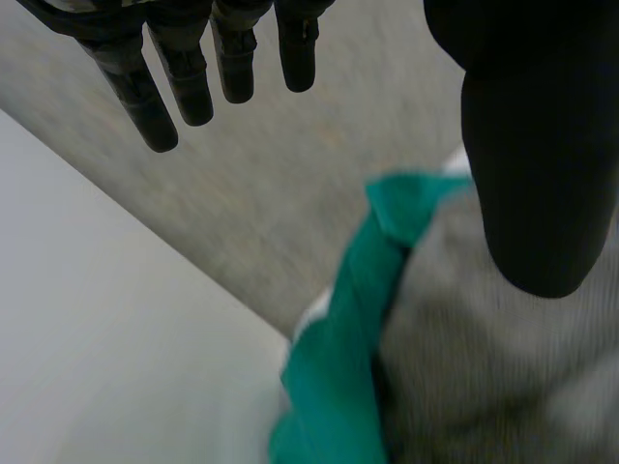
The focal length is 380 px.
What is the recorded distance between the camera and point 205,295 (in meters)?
0.484

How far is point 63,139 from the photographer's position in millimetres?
469

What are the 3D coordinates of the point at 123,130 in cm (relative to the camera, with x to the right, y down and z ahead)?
(-23.7, -13.3, 47.7)

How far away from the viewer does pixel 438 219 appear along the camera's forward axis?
270 mm

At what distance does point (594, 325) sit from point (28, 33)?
603mm

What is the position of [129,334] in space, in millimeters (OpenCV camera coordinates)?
(-172, 95, 358)

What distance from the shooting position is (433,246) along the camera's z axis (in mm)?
257

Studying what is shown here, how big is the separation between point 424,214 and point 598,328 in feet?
0.493

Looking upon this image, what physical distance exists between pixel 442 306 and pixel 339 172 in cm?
33.3

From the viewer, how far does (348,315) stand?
0.239m

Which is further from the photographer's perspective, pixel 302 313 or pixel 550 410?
pixel 302 313

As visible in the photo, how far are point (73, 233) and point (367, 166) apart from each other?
36.9 centimetres

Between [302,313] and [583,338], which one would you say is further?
[302,313]

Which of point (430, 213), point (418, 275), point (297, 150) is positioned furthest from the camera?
point (297, 150)

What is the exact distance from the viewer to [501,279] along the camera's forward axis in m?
0.221

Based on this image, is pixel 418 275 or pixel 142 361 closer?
pixel 418 275

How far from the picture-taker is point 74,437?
0.268 m

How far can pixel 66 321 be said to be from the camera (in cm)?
32.1

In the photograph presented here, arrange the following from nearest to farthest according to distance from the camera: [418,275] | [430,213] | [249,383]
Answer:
[418,275] → [430,213] → [249,383]

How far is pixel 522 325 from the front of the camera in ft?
0.676

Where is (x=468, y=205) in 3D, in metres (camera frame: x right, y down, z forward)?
(0.104, -0.020, 0.249)

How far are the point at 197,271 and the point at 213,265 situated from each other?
28 mm

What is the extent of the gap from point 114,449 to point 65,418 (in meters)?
0.043
